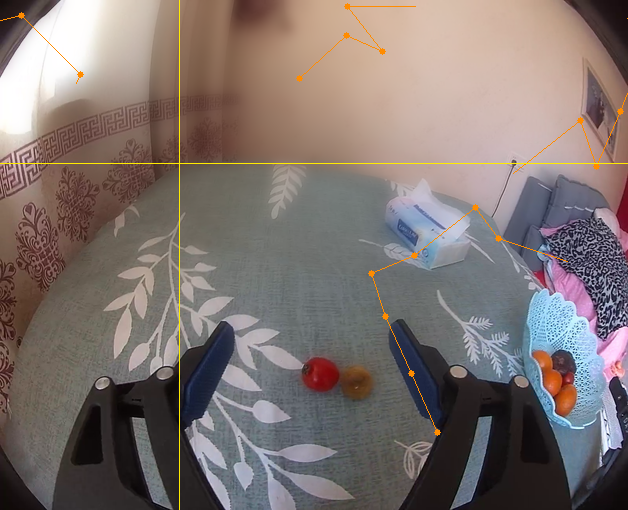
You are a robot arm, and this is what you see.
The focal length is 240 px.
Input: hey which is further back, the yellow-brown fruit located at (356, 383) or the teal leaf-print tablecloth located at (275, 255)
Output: the teal leaf-print tablecloth
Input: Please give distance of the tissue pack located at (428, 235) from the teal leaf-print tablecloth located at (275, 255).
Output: 20.6 cm
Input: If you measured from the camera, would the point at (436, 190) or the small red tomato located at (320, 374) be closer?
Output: the small red tomato located at (320, 374)
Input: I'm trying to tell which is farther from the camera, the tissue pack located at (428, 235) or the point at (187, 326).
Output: the tissue pack located at (428, 235)
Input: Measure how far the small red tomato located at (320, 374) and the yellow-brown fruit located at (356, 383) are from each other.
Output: 2.9 cm
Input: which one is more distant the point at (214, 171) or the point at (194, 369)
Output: the point at (214, 171)
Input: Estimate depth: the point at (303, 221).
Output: 35.6 cm
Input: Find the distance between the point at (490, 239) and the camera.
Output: 41.7 cm
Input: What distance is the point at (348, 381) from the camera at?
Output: 16.8 cm
